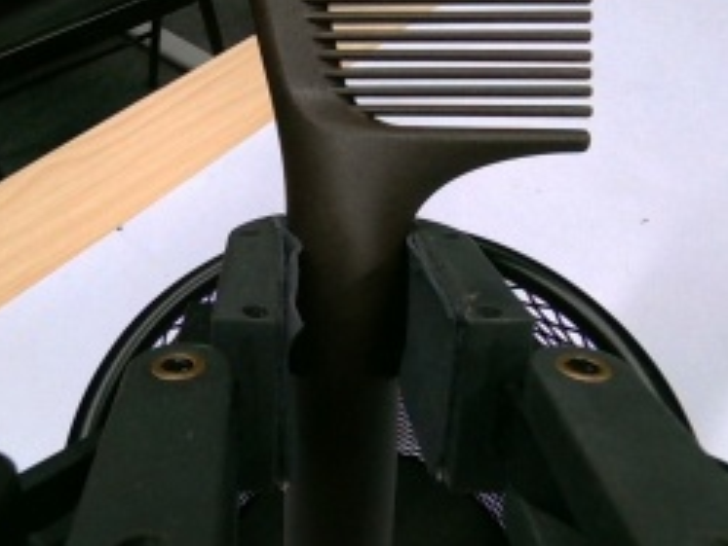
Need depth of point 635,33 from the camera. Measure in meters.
The camera is 0.35 meters from point 635,33.
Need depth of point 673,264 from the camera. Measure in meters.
The camera is 0.24 meters from point 673,264.
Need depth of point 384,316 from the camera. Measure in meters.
The camera is 0.09 meters from point 384,316.
